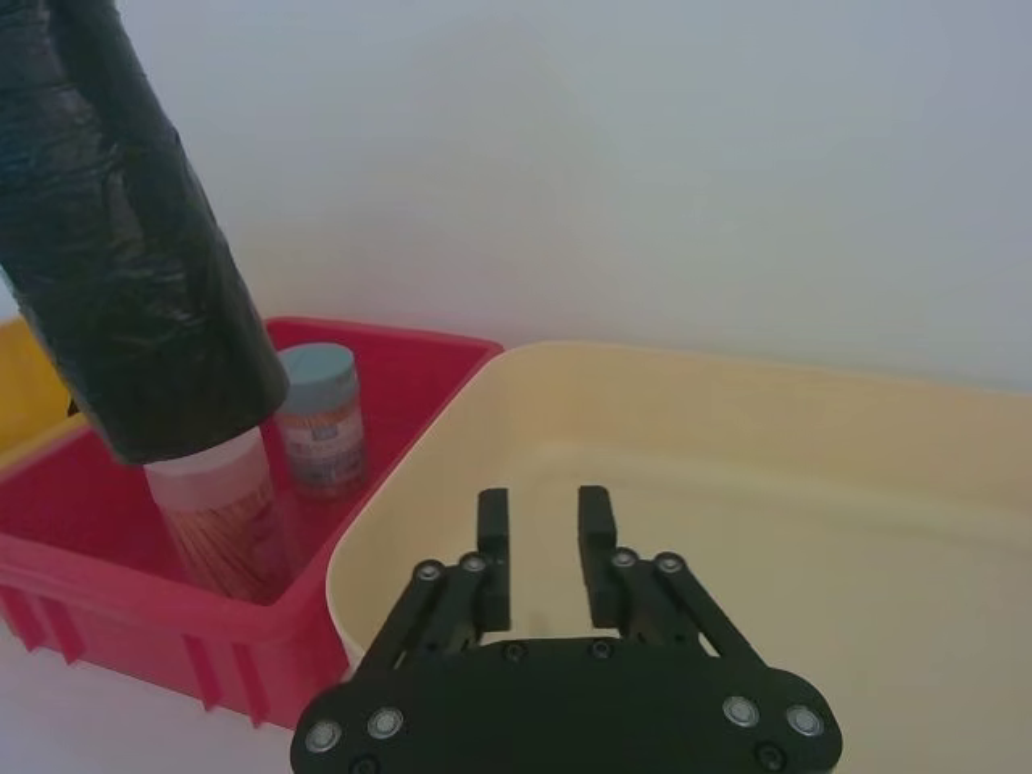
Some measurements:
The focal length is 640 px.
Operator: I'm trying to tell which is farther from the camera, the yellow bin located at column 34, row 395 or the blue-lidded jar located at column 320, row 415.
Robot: The yellow bin is the more distant one.
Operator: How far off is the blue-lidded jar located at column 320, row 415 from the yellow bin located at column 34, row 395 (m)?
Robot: About 0.274 meters apart.
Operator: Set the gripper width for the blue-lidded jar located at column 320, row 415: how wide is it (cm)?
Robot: I'd say 4.4 centimeters.
